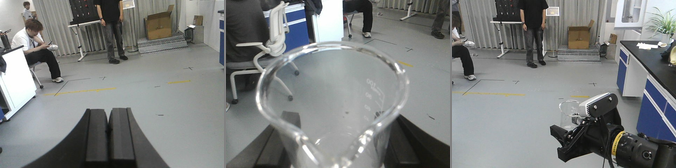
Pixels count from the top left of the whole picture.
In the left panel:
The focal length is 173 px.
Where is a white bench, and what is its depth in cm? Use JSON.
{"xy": [14, 80], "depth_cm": 214.5}
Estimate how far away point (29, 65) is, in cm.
260.9
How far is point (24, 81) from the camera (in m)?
2.313
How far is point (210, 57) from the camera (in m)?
2.764
